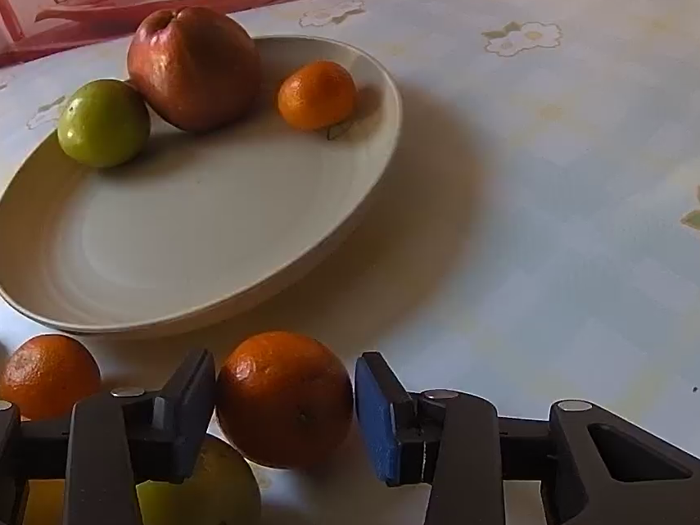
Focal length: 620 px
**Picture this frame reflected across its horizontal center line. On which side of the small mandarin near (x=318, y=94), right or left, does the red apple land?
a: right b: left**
b: left

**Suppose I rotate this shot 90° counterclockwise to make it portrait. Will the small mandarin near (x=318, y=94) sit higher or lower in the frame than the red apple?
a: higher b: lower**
a: higher

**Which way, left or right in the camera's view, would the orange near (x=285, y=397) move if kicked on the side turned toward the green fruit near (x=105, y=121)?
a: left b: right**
b: right

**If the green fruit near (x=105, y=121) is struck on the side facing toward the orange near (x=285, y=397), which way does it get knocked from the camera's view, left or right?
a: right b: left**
b: left

